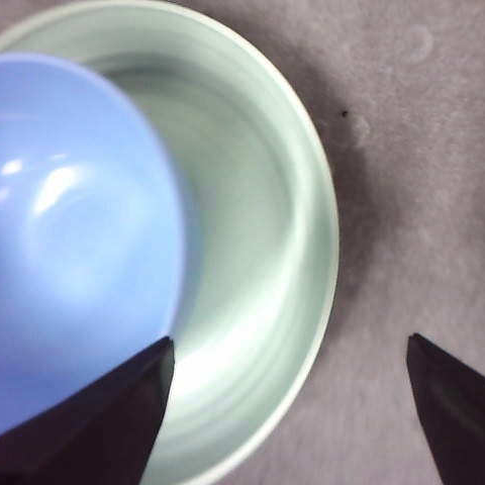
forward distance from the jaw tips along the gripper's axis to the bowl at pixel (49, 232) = 10 centimetres.
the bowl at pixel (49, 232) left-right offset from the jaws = 11 centimetres to the left.
